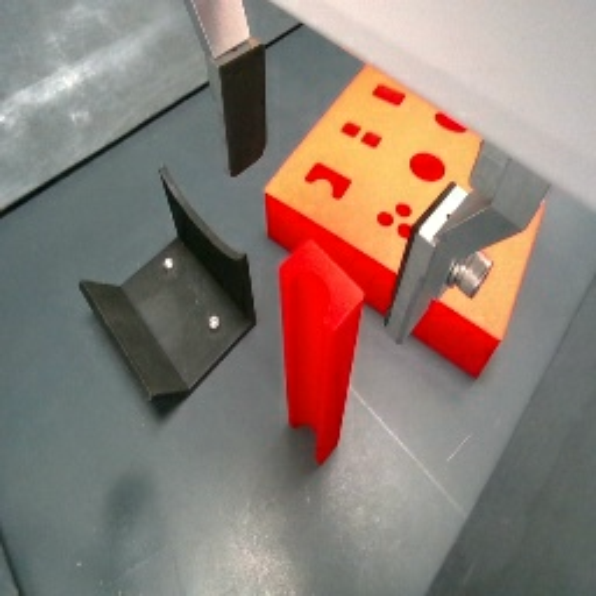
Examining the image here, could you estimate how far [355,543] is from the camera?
260mm

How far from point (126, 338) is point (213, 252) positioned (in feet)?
0.30

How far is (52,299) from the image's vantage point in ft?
1.19

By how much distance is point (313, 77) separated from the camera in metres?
0.53

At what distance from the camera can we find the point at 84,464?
28.9 centimetres

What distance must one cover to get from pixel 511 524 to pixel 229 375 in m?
0.23

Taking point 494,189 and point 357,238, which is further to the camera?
point 357,238

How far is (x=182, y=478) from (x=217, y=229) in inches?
7.93

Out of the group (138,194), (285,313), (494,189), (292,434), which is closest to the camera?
(494,189)

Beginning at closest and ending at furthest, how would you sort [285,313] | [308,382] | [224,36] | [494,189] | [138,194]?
[494,189]
[224,36]
[285,313]
[308,382]
[138,194]

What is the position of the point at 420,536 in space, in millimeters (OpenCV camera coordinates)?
(93, 128, 261)

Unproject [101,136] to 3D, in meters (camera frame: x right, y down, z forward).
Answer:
(-0.241, -0.156, 0.459)

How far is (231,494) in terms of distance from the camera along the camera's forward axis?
277mm

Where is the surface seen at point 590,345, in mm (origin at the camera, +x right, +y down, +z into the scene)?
(249, 28, 301)

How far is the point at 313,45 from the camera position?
578 mm

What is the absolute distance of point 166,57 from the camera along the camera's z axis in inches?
19.59

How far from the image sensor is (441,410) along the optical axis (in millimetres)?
303

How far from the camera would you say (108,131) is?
46.2 centimetres

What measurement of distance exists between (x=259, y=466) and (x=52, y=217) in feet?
1.08

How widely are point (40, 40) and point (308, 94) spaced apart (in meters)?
0.34

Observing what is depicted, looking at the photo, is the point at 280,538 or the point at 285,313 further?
the point at 280,538

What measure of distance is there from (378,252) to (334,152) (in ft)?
0.36

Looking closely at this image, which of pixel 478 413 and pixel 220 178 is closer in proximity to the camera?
pixel 478 413
